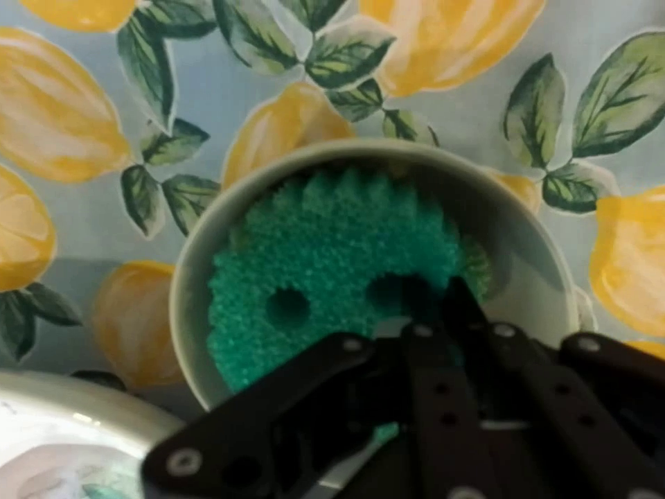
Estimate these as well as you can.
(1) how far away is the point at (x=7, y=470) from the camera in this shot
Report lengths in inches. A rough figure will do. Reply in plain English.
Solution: The camera sees the point at (x=7, y=470) at a depth of 13 in.
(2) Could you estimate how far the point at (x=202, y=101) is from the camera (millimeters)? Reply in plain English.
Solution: Relative to the camera, the point at (x=202, y=101) sits at a depth of 225 mm.
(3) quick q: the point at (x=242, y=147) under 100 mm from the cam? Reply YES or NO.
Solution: NO
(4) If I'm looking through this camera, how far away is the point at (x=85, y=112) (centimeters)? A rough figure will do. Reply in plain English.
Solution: The point at (x=85, y=112) lies at roughly 23 cm from the camera.
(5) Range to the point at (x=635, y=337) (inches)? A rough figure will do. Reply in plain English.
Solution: The depth of the point at (x=635, y=337) is 10 in.
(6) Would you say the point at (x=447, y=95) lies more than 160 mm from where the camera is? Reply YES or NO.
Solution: YES
